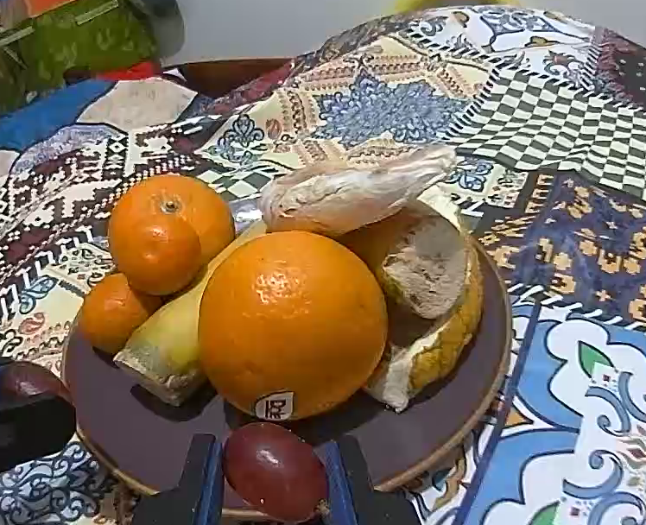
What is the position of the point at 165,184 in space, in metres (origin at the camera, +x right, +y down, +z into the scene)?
(-0.074, -0.038, 0.247)

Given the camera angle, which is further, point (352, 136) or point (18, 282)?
point (352, 136)

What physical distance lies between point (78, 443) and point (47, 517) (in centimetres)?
3.5

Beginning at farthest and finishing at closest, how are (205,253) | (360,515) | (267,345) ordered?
(205,253)
(267,345)
(360,515)

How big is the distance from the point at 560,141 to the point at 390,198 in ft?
0.87

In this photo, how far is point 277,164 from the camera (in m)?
0.37

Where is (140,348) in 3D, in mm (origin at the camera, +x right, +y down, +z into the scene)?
(-68, 31, 190)

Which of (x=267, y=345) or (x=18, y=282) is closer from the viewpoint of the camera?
(x=267, y=345)

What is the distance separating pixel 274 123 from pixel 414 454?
318 millimetres

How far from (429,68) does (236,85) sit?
540 mm

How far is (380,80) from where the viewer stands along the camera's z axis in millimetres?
464

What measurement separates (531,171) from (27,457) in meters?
0.31

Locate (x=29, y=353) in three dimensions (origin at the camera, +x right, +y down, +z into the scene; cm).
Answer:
(-14.2, 4.2, 22.9)

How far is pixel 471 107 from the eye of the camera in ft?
1.40

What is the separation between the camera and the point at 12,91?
4.567ft

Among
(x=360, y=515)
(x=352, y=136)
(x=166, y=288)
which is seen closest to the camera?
(x=360, y=515)

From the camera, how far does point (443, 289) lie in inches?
7.15

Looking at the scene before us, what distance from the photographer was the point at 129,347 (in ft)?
0.63

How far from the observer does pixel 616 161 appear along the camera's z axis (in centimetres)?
33.4

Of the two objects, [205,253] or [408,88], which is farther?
[408,88]

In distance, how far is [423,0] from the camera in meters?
1.26

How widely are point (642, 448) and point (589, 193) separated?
0.17 m

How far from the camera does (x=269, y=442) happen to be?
0.12 meters
